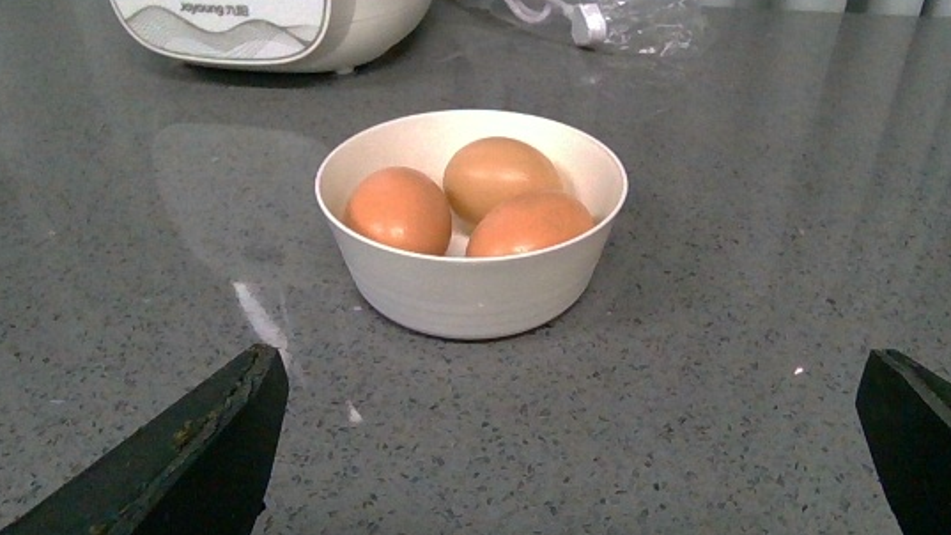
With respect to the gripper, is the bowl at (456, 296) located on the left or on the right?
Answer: Left
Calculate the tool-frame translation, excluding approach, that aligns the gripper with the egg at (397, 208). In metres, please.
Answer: Left: 0.048 m, down: 0.062 m
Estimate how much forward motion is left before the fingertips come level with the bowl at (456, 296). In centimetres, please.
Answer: 11.4 cm
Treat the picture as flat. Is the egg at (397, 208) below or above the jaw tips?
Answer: Above
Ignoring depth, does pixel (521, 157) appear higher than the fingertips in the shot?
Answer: Yes
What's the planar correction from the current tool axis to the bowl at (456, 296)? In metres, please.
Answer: Left: 0.024 m, down: 0.074 m
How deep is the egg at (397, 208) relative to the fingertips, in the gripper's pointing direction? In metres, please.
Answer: 0.152 m
